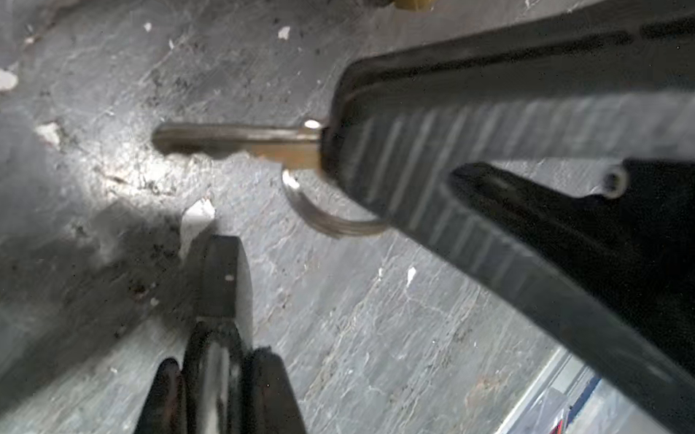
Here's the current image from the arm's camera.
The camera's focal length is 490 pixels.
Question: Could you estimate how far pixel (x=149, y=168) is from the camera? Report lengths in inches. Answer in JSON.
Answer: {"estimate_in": 3.7}

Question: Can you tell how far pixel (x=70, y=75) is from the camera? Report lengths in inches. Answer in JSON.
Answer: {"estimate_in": 3.0}

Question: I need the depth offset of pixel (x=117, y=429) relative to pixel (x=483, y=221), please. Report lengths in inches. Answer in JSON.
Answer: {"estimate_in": 1.4}

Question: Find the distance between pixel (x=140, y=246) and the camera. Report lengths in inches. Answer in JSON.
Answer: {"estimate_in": 3.9}

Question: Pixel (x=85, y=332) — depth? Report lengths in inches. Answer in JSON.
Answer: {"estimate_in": 3.8}

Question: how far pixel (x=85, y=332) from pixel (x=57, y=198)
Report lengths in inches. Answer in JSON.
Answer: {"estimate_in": 1.1}

